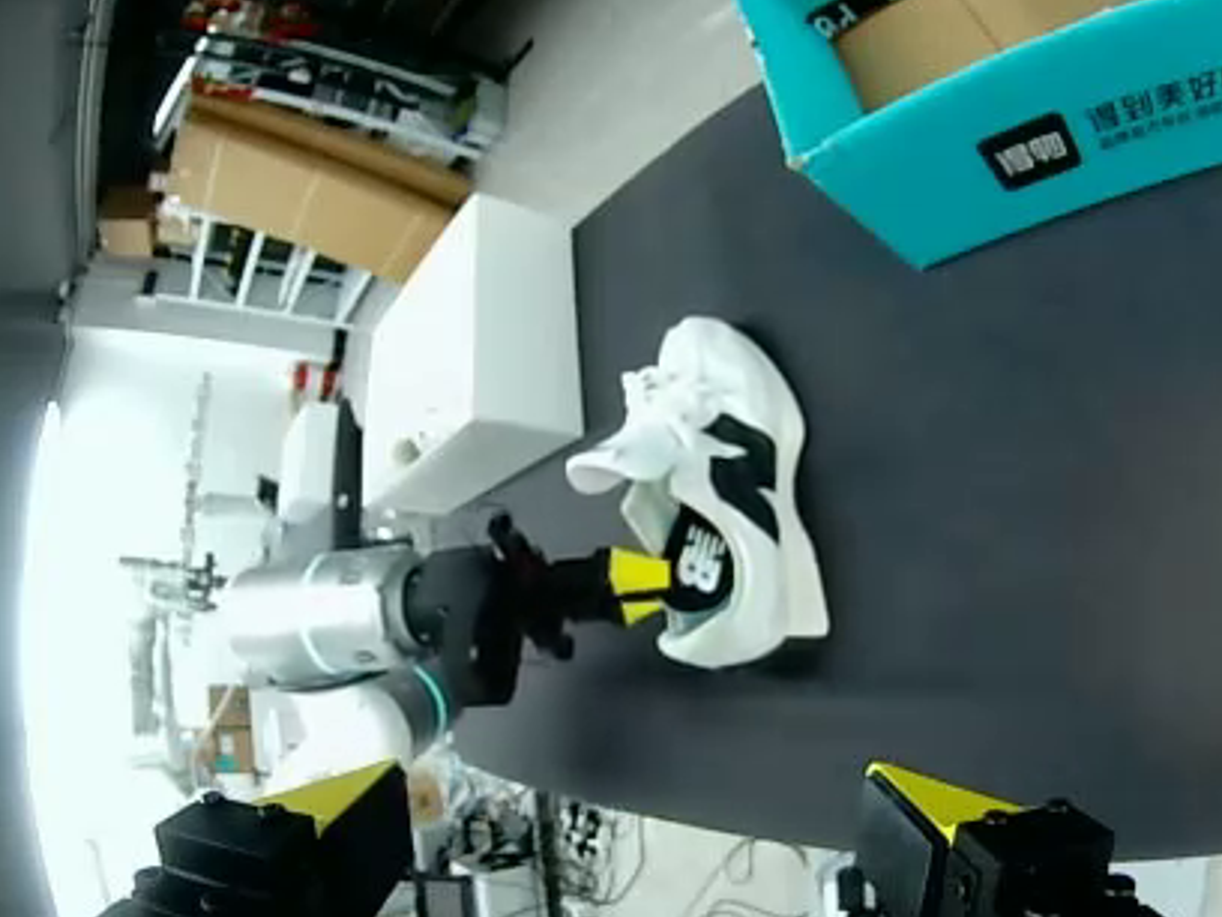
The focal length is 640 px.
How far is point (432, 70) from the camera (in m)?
2.721
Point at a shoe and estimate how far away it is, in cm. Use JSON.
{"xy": [705, 451], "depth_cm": 43.3}
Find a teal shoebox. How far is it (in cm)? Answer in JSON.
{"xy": [977, 142], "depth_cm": 25.7}
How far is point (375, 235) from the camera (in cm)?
317.7
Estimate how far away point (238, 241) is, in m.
3.574
